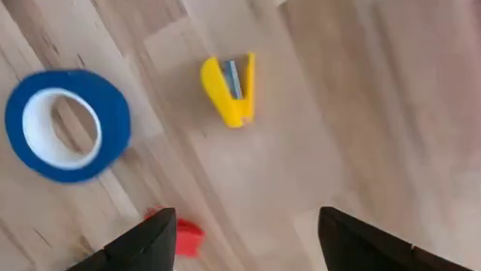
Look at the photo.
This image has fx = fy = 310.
Q: Any idea how wide the blue tape roll at (65, 165) is (centimetres)? No need to be exact. Number only.
A: 7
Q: Give me the depth of the blue tape roll at (65, 165). (in centimetres) No need to be exact. Number only.
A: 18
